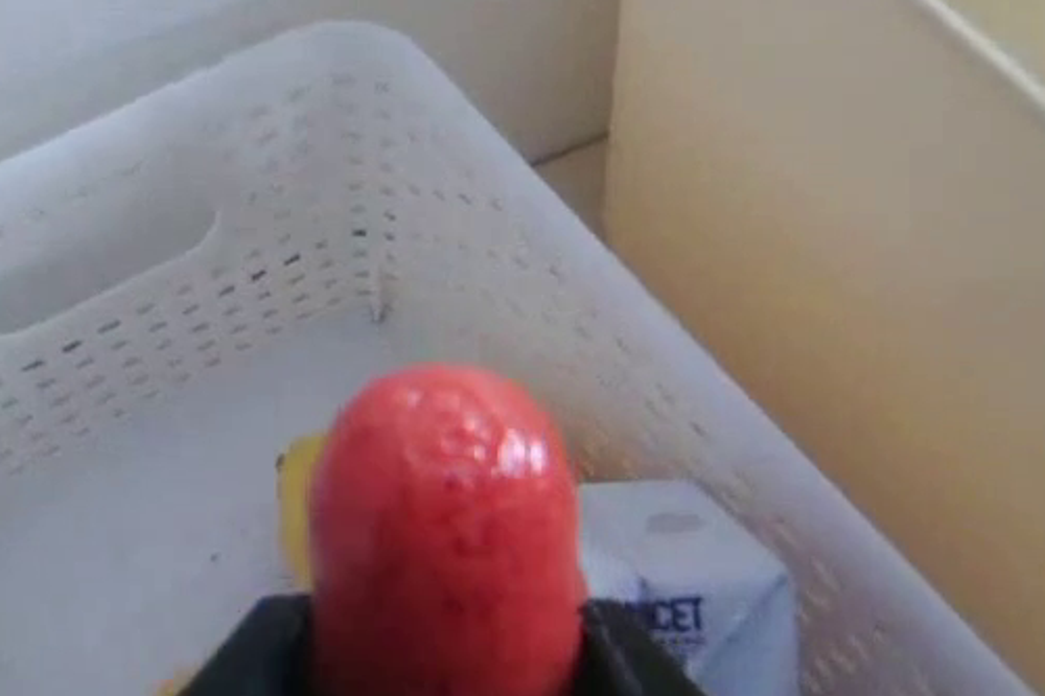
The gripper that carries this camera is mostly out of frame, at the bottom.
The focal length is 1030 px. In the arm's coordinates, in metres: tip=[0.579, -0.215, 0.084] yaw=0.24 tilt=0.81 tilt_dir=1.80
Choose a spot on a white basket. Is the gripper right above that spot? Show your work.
White basket: pixel (26, 460)
Spot straight below the gripper: (451, 672)
Error right in the picture ≈ -0.098 m
Error up in the picture ≈ 0.069 m
Picture right, in the arm's axes = (cos(yaw), sin(yaw)) = (cos(0.24), sin(0.24)) = (0.971, 0.238)
Picture up, in the arm's axes = (-sin(yaw), cos(yaw)) = (-0.238, 0.971)
Move = error right * picture right + error up * picture up = -0.098 * (0.971, 0.238) + 0.069 * (-0.238, 0.971) = (-0.112, 0.044) m
Goal = tip + move = (0.579, -0.215) + (-0.112, 0.044) = (0.467, -0.171) m
Distance to move = sqrt((-0.112)^2 + 0.044^2) = 0.120 m
Lined up (within 0.02 m)? 0.120 >= 0.02, so no
